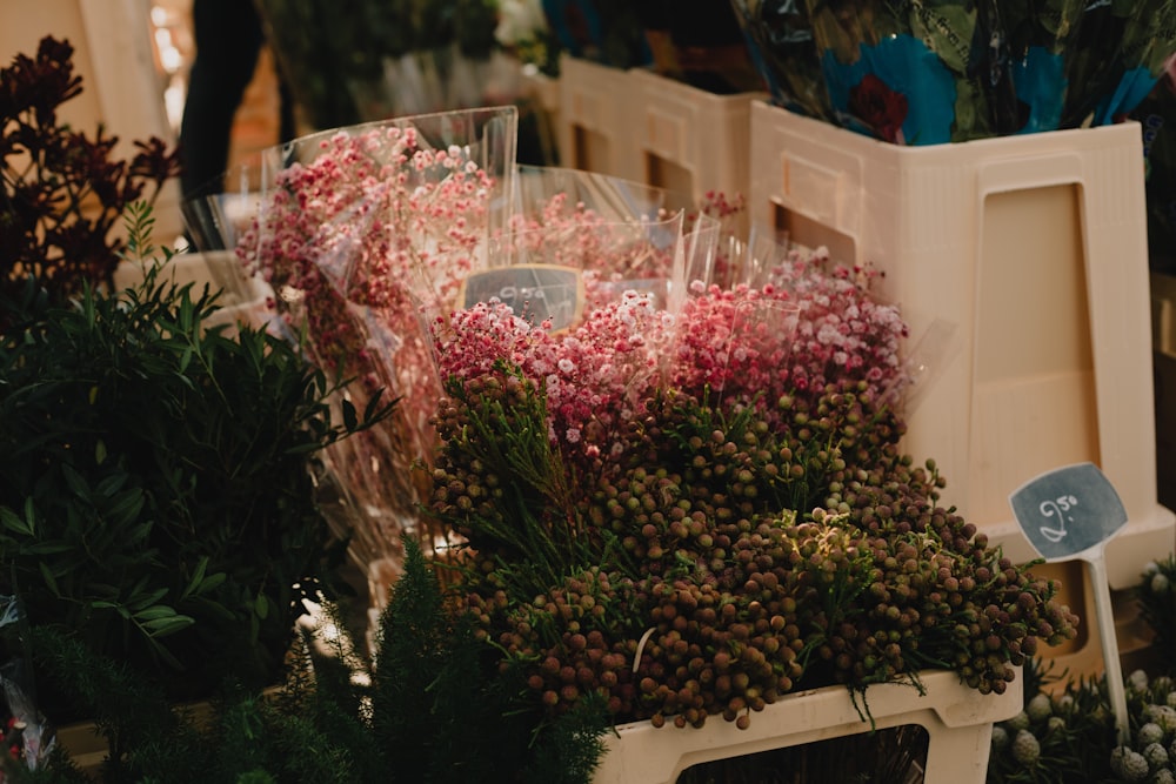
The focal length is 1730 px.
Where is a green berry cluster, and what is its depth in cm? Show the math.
Location: (725, 555)
Endpoints: (433, 508), (1073, 616)
Span in the image = sqrt((1073 - 433)^2 + (616 - 508)^2) = 649 px
Physical span ≈ 39.7 cm
Depth = focal length * physical span / span in the image = 1730 * 39.7 / 649 = 105.8 cm
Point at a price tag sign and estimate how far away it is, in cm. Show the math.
Location: (1080, 536)
Endpoints: (1058, 468), (1129, 738)
Span in the image = sqrt((1129 - 1058)^2 + (738 - 468)^2) = 279 px
Physical span ≈ 18.7 cm
Depth = focal length * physical span / span in the image = 1730 * 18.7 / 279 = 116.0 cm
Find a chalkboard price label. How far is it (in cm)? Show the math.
Location: (529, 292)
Endpoints: (462, 283), (582, 297)
Span in the image = sqrt((582 - 462)^2 + (297 - 283)^2) = 121 px
Physical span ≈ 8.6 cm
Depth = focal length * physical span / span in the image = 1730 * 8.6 / 121 = 123.0 cm
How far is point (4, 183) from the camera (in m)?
1.396
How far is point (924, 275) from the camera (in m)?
1.249
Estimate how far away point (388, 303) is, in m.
1.265
